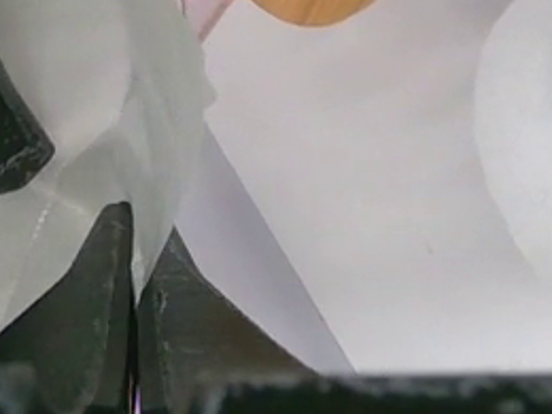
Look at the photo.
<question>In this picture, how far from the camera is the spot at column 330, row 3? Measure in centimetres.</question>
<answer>Roughly 37.5cm</answer>
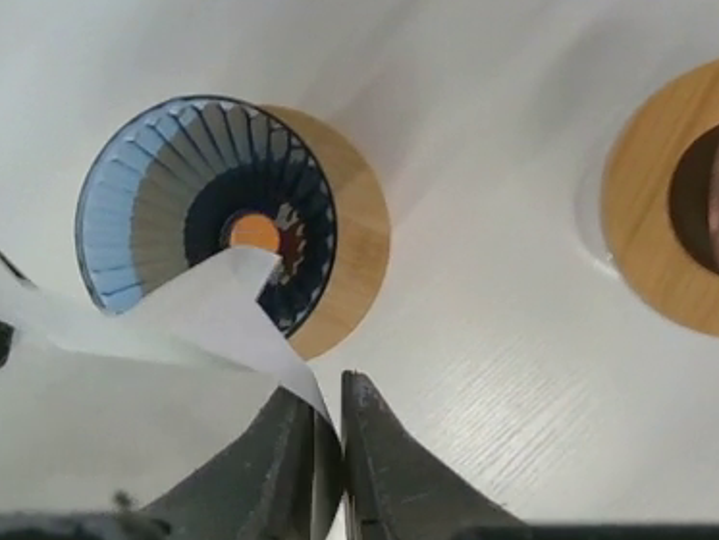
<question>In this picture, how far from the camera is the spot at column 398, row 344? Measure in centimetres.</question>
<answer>Roughly 48.0cm</answer>
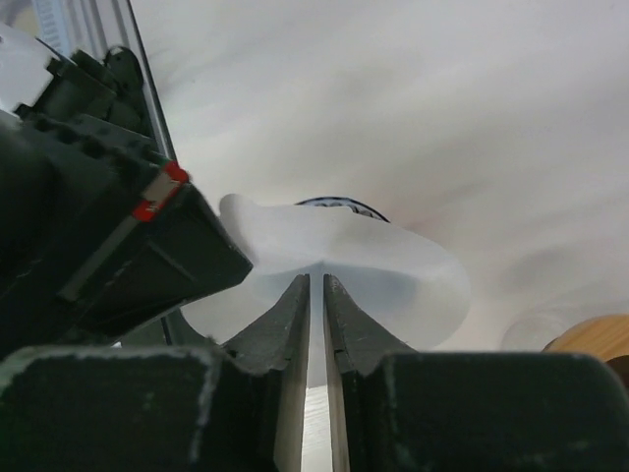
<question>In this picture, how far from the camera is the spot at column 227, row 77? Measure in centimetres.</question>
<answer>Roughly 47.2cm</answer>
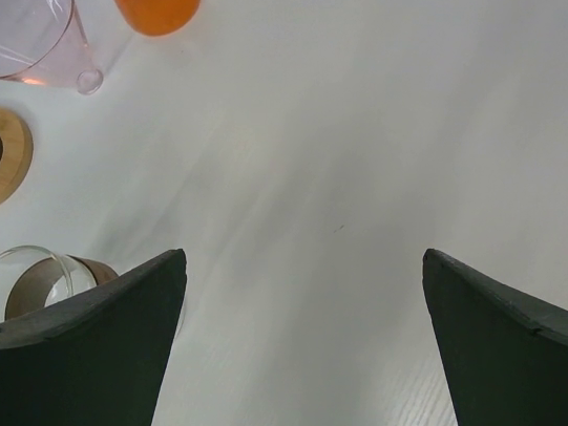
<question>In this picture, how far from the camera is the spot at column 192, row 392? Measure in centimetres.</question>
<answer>Roughly 34.1cm</answer>
